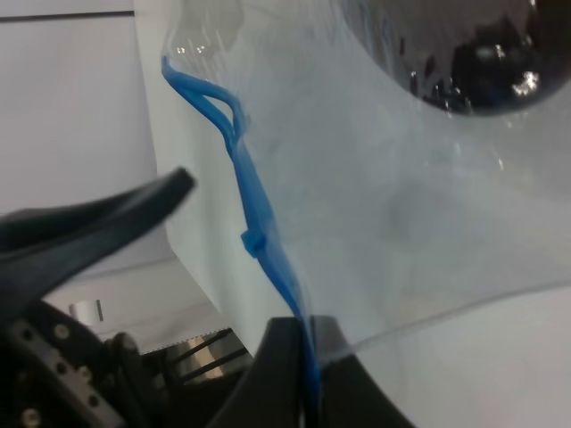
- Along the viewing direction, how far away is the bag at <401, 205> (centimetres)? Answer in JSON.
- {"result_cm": 28.3}
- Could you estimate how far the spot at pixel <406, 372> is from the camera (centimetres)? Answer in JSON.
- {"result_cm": 30.8}
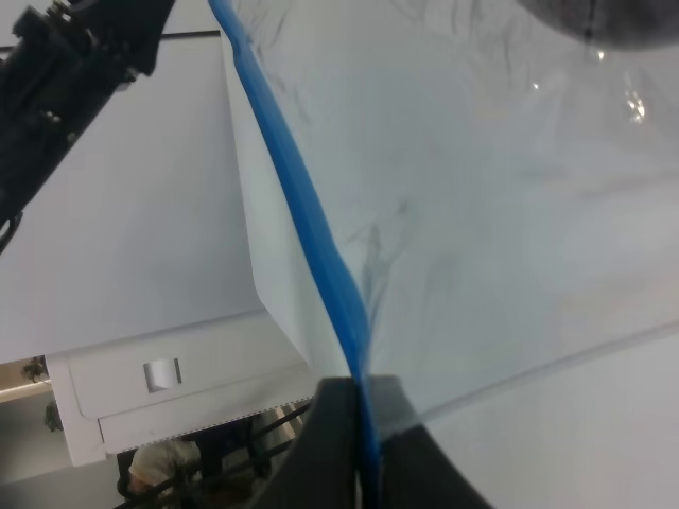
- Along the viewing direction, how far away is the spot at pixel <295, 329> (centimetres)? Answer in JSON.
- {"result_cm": 68.0}
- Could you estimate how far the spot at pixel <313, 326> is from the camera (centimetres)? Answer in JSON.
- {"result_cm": 61.7}
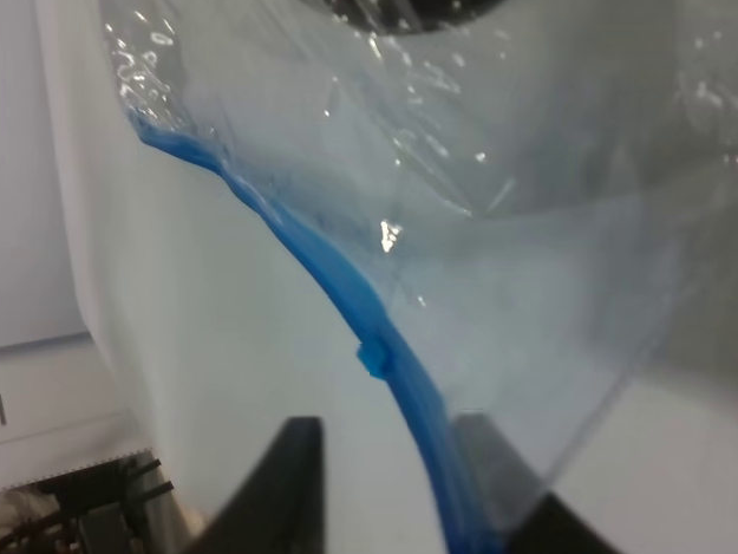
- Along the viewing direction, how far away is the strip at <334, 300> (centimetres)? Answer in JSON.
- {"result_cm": 22.6}
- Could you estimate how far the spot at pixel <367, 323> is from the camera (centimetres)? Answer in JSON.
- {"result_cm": 21.1}
